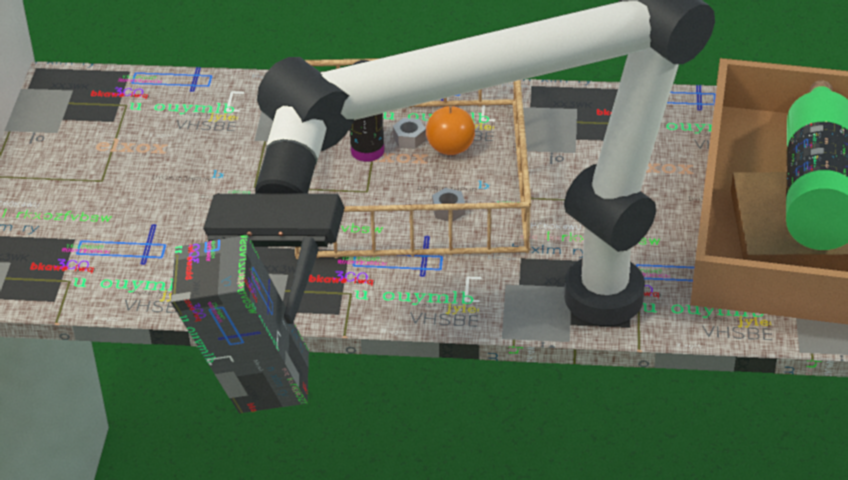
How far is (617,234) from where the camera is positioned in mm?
2078

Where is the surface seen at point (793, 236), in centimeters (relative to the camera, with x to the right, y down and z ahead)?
(44.2, -0.4, 218.4)

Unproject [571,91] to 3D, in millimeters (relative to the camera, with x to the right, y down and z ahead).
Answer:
(203, -205, 2516)

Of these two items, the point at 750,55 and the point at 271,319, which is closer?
the point at 271,319

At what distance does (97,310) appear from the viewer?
221.5 cm

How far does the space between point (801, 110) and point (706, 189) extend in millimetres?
177

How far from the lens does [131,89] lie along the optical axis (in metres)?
2.537

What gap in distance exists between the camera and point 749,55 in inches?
152.65

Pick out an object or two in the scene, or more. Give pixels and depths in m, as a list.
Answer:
- nut (448, 198): 2.340 m
- bottle (818, 168): 2.177 m

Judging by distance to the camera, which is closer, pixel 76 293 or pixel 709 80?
pixel 76 293

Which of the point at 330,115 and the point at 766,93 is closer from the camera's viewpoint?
the point at 330,115

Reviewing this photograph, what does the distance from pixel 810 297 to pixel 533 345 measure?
0.333 metres

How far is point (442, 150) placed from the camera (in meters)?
2.395

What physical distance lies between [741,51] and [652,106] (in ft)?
6.371

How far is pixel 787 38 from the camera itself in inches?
154.31

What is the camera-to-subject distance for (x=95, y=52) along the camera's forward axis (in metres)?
3.926

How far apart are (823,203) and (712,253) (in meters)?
0.172

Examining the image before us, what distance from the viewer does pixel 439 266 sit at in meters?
2.262
